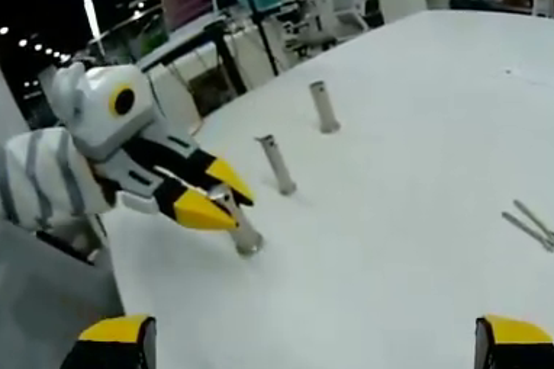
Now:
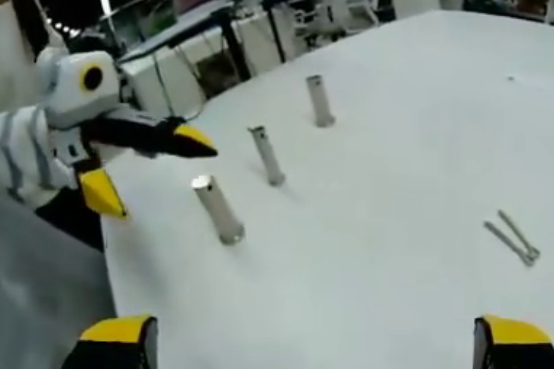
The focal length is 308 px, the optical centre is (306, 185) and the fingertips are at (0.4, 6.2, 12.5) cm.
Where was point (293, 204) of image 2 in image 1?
[305, 210]
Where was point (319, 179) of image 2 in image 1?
[329, 185]
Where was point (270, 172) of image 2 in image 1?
[281, 181]
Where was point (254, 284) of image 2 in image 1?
[268, 292]
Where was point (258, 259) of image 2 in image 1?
[273, 268]
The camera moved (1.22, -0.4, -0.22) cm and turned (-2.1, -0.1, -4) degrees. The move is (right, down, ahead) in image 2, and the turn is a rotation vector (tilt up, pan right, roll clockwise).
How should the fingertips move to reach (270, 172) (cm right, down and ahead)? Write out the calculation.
Same point in image 1: (281, 181)
Lens distortion: small
Corrected for the turn = (281, 181) rotated by (2.1, 0.1, 4) degrees = (282, 168)
Parallax in x = 282 - 270 = 12 px
Pixels from centre = 282 - 306 = -24 px
Depth = (focal length × move right - pixels from centre × move ahead) / parallax = (308 × 1.22 - (-24) × (-0.22)) / 12 = (375.76 - 5.28) / 12 = 370.48 / 12 = 30.9 cm
Right of the camera = (x - centre x) × depth / focal length = (270 - 306) × 30.9 / 308 = -3.6 cm
Down from the camera = (y - centre y) × depth / focal length = (172 - 185) × 30.9 / 308 = -1.3 cm
Offset = (right, down, depth) - fingertips = (-3.6, -1.3, 30.9) - (0.4, 6.2, 12.5) = (-4.0, -7.5, 18.4) cm
Between the fingers? no
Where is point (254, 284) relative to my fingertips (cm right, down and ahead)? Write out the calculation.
Same point in image 1: (268, 292)
Lens distortion: small
Corrected for the turn = (268, 292) rotated by (2.1, 0.1, 4) degrees = (262, 277)
Parallax in x = 262 - 254 = 8 px, too small to triangulate
Estimated depth ≈ 22.4 cm
Right of the camera ≈ -3.9 cm
Down from the camera ≈ 7.5 cm
Offset = (right, down, depth) - fingertips = (-3.9, 7.5, 22.4) - (0.4, 6.2, 12.5) = (-4.3, 1.3, 9.9) cm
Between the fingers? no
